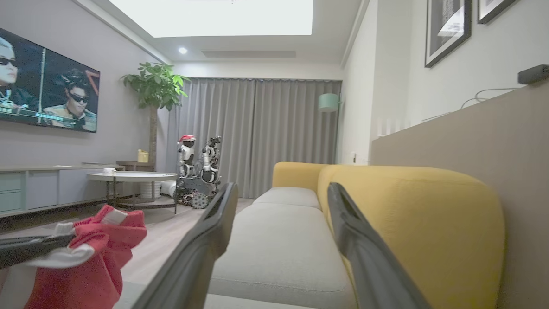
Tell me how much more distant the surface at column 41, row 104 is than the surface at column 533, row 296.
A. 5.4 ft
B. 3.4 ft
A
Given the surface at column 245, row 121 and the surface at column 424, row 240, return the one farther from the camera.
A. the surface at column 245, row 121
B. the surface at column 424, row 240
A
How much is the distance from the surface at column 533, row 296 to the surface at column 424, row 240?
A. 0.5 ft
B. 0.8 ft
C. 0.2 ft
D. 0.3 ft
B
Tell me the distance from the camera to the surface at column 166, row 39.
A. 4.2 ft
B. 11.4 ft
C. 6.9 ft
B
